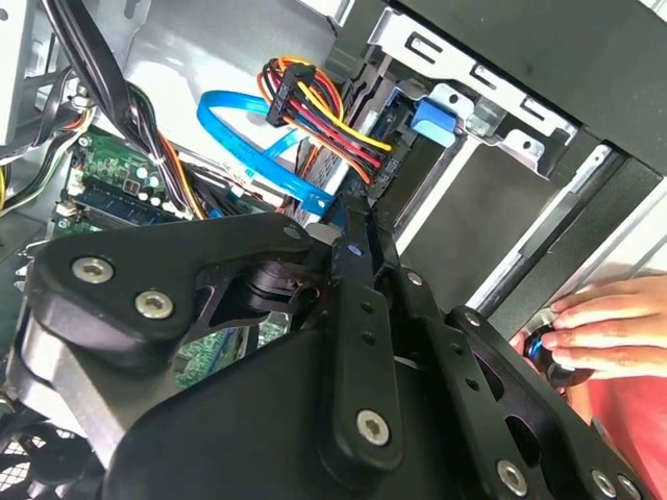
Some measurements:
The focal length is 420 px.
Input: Depth estimate for the spot at pixel [470, 278], please. Reply in plain English.
Output: Looking through the camera, the spot at pixel [470, 278] is about 0.20 metres away.
Input: Give the depth of the spot at pixel [504, 178] relative to the camera. Reply in plain English.
Output: Relative to the camera, the spot at pixel [504, 178] sits at a depth of 0.23 metres.
Input: Please tell me the depth of the spot at pixel [93, 79] as seen from the camera. Reply in plain English.
Output: The distance from the camera to the spot at pixel [93, 79] is 0.18 metres.
